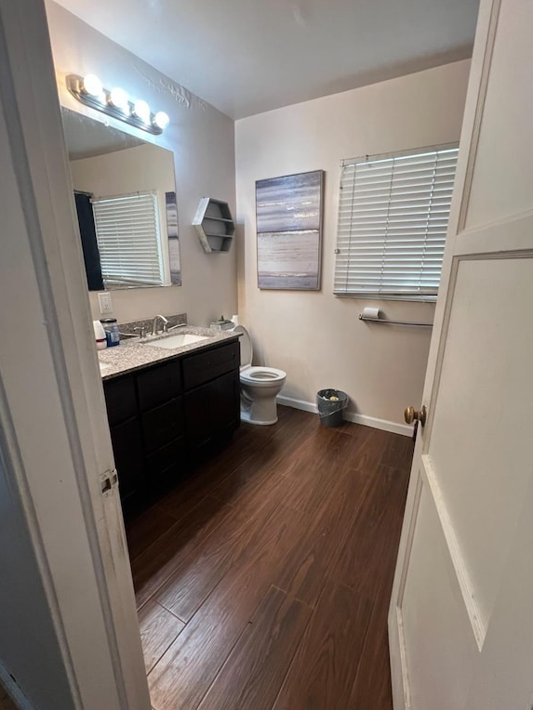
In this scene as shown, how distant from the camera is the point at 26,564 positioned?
0.60 m

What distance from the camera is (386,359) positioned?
250 cm

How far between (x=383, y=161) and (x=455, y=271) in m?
1.87

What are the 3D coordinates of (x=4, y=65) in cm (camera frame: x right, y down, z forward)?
(-33, -37, 40)

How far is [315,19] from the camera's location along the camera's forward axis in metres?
1.59

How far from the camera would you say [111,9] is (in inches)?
59.6

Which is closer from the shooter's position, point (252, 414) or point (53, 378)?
point (53, 378)

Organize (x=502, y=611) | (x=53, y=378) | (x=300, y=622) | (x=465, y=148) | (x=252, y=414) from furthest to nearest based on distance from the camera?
(x=252, y=414) > (x=300, y=622) > (x=465, y=148) > (x=53, y=378) > (x=502, y=611)

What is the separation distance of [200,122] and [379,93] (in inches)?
50.6

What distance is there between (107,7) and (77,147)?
0.63 meters

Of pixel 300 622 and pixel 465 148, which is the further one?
pixel 300 622

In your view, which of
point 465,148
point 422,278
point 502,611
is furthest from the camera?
point 422,278

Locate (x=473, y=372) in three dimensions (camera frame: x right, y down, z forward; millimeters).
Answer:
(401, 34, 606)

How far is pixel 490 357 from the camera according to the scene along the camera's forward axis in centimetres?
53

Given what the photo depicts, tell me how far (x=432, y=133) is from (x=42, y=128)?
241 cm

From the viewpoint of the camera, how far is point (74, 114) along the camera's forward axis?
162 centimetres

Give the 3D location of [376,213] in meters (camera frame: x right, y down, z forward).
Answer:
(0.81, -1.05, 2.31)

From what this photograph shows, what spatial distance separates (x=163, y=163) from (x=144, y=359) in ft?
4.61

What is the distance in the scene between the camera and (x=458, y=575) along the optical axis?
55 cm

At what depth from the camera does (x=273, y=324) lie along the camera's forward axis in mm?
2926

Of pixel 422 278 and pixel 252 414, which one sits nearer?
pixel 422 278

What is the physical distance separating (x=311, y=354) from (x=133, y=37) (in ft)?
7.69

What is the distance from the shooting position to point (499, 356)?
50cm
